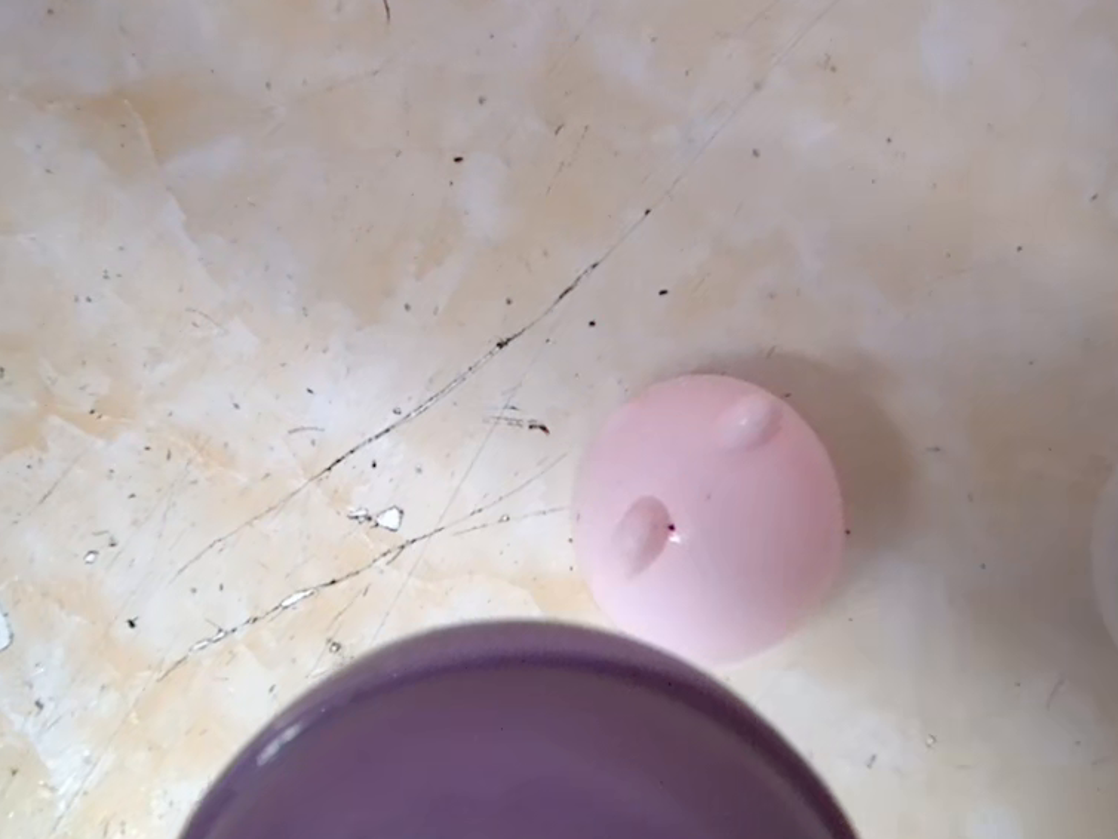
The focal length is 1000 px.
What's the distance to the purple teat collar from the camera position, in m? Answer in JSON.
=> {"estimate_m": 0.077}
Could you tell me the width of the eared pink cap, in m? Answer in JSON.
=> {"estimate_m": 0.062}
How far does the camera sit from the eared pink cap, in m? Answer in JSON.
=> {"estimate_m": 0.221}
